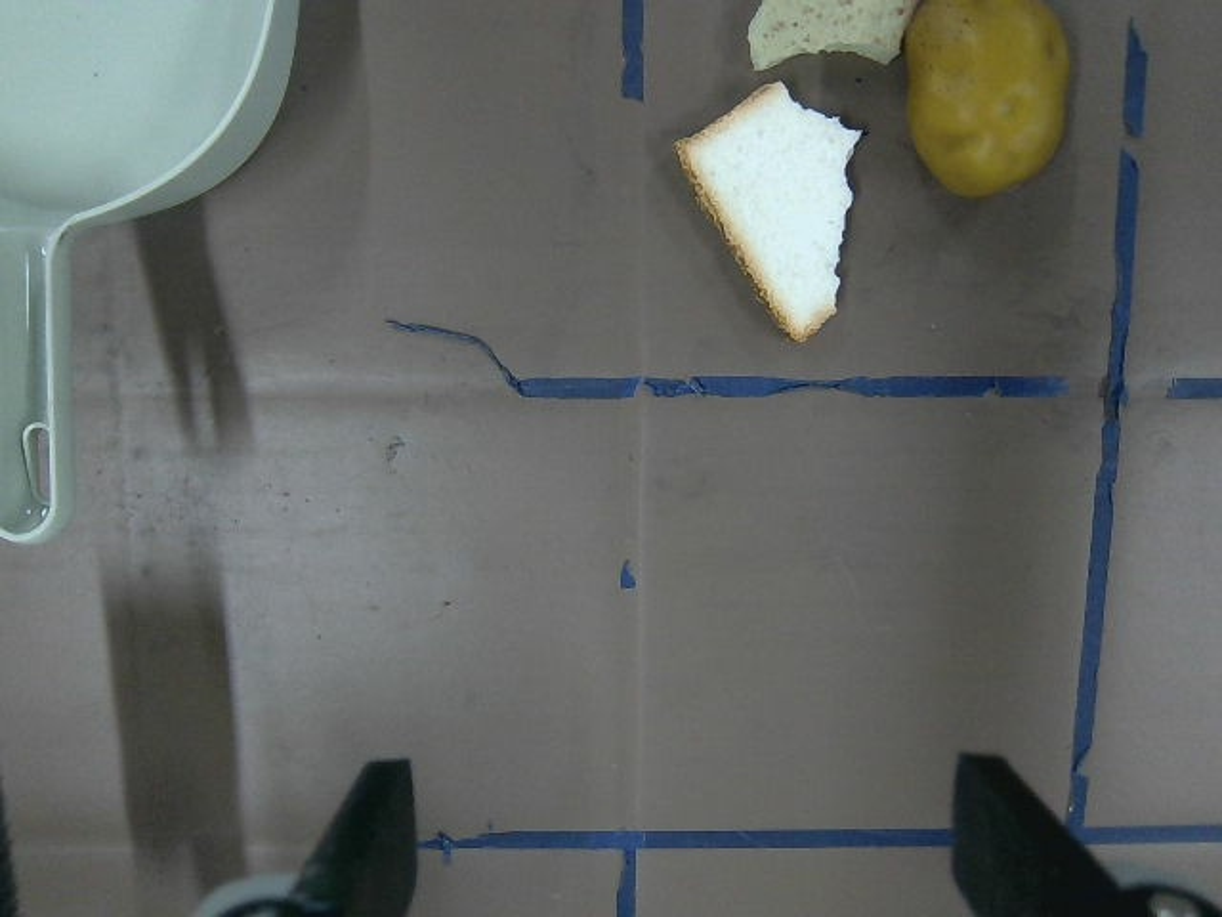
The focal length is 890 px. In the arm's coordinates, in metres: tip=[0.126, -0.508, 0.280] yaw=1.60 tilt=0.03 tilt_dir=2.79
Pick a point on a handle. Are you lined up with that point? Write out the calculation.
Handle: at (35, 348)
Going straight down, the gripper lands at: (633, 527)
Gap right in the picture ≈ -0.246 m
Gap up in the picture ≈ 0.091 m
Picture right, in the arm's axes = (cos(yaw), sin(yaw)) = (cos(1.60), sin(1.60)) = (-0.029, 1.000)
Picture up, in the arm's axes = (-sin(yaw), cos(yaw)) = (-1.000, -0.029)
Move = gap right × picture right + gap up × picture up = -0.246 × (-0.029, 1.000) + 0.091 × (-1.000, -0.029) = (-0.084, -0.249) m
Goal = tip + move = (0.126, -0.508) + (-0.084, -0.249) = (0.042, -0.757) m
Length of the move = √((-0.084)² + (-0.249)²) = 0.263 m
Lined up (within 0.02 m)? 0.263 ≥ 0.02, so no
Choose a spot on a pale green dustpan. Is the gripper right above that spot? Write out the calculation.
Pale green dustpan: at (134, 100)
Going straight down, the gripper lands at: (633, 527)
Gap right in the picture ≈ -0.229 m
Gap up in the picture ≈ 0.208 m
Picture right, in the arm's axes = (cos(yaw), sin(yaw)) = (cos(1.60), sin(1.60)) = (-0.029, 1.000)
Picture up, in the arm's axes = (-sin(yaw), cos(yaw)) = (-1.000, -0.029)
Move = gap right × picture right + gap up × picture up = -0.229 × (-0.029, 1.000) + 0.208 × (-1.000, -0.029) = (-0.201, -0.235) m
Goal = tip + move = (0.126, -0.508) + (-0.201, -0.235) = (-0.075, -0.743) m
Length of the move = √((-0.201)² + (-0.235)²) = 0.309 m
Lined up (within 0.02 m)? 0.309 ≥ 0.02, so no
